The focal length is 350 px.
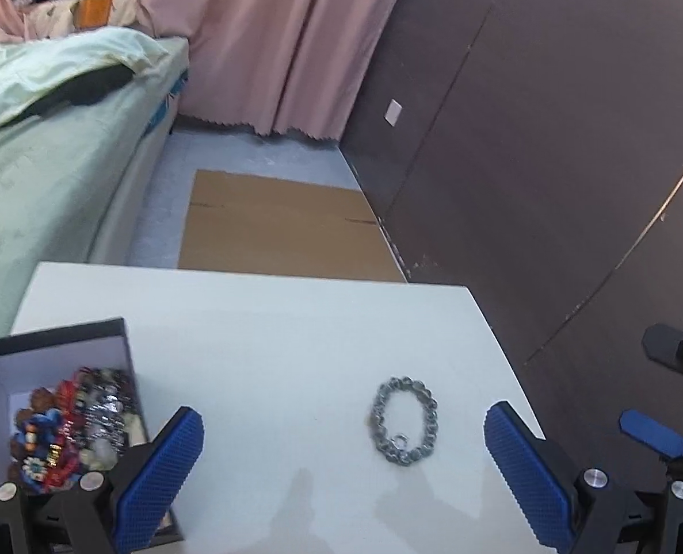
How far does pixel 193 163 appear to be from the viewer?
127.4 cm

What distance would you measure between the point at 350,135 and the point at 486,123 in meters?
0.94

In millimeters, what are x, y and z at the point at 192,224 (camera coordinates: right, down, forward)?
(-457, -166, 1014)

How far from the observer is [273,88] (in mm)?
1374

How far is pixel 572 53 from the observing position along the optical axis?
55.2cm

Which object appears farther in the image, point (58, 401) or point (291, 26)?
point (291, 26)

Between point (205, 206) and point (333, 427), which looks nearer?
point (333, 427)

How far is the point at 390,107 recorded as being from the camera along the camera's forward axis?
1303 millimetres

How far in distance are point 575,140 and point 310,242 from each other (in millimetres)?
818

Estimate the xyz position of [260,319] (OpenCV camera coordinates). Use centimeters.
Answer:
(-6.4, 3.4, 27.5)

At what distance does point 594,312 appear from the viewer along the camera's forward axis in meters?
0.54

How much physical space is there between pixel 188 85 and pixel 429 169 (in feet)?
3.58

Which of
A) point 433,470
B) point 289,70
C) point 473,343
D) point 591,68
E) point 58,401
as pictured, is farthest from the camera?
point 289,70

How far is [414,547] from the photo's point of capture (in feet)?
0.57

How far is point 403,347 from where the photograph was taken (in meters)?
0.30

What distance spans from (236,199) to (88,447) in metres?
1.13

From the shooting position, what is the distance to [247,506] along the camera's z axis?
0.17m

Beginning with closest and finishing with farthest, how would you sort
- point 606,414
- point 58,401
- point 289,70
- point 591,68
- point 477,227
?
point 58,401 → point 606,414 → point 591,68 → point 477,227 → point 289,70

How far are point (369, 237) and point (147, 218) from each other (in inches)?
29.91

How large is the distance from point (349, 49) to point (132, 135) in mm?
1122

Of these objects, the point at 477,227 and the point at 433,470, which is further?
the point at 477,227

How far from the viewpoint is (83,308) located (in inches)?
8.67

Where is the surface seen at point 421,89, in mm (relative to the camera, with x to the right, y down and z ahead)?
(280, -674, 1113)
